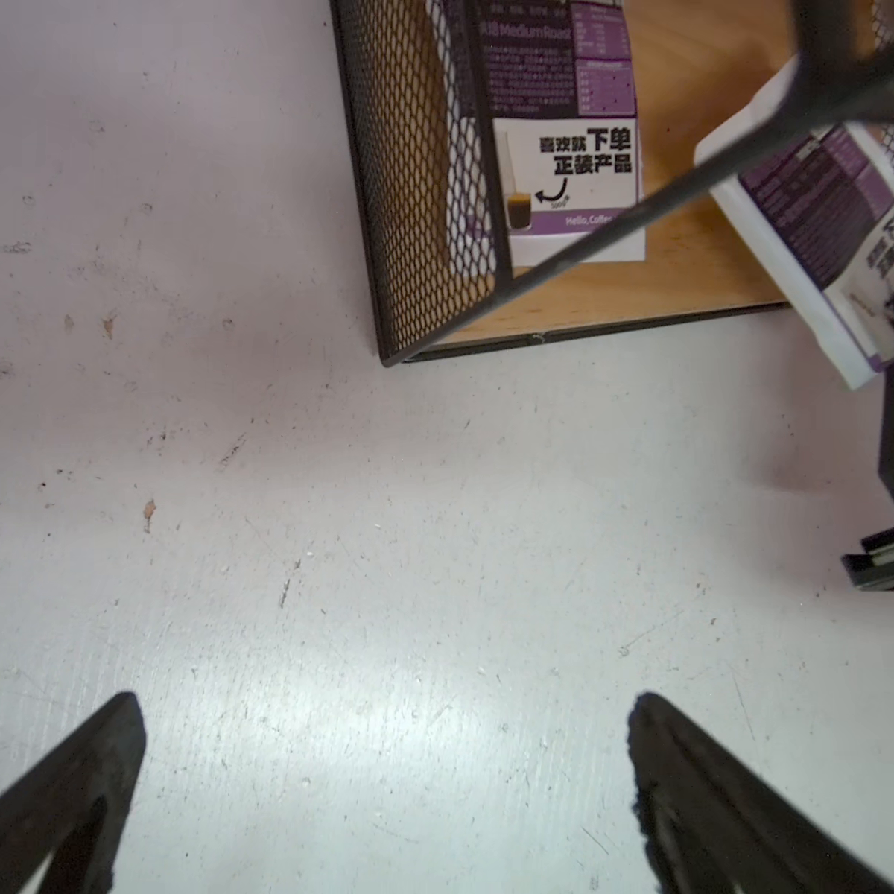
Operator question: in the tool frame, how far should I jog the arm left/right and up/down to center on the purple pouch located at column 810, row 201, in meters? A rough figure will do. Right: 0.18 meters, up: 0.08 meters
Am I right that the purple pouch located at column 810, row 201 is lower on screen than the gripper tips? No
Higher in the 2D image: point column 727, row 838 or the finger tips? The finger tips
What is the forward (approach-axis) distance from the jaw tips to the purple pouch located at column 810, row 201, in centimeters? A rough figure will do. About 17 centimeters
